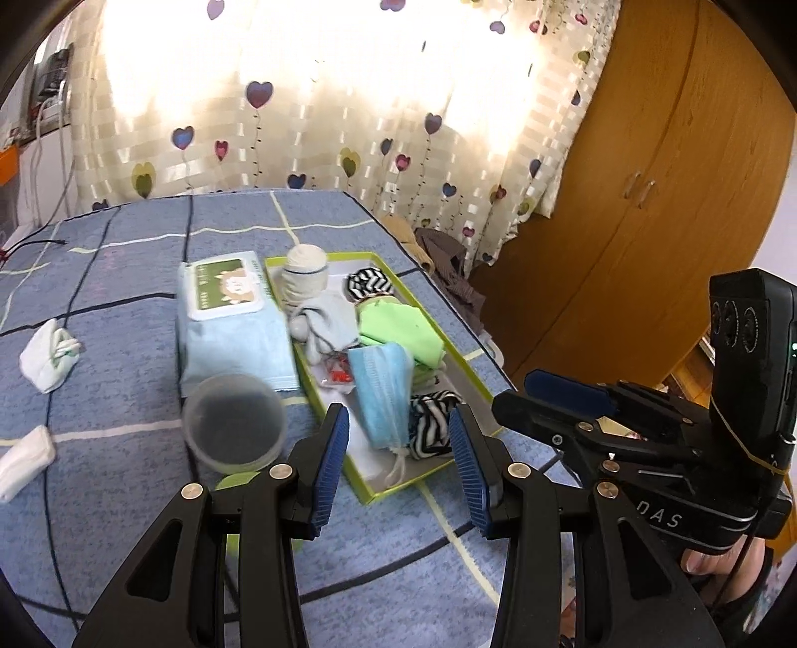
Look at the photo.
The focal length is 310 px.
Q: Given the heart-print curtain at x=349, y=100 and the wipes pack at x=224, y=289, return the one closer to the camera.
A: the wipes pack
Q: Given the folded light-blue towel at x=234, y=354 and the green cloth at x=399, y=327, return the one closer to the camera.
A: the folded light-blue towel
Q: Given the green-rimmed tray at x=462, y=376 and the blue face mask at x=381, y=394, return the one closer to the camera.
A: the blue face mask
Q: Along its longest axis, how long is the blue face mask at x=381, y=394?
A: approximately 8.6 cm
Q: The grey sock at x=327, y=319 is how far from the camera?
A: approximately 25.9 cm
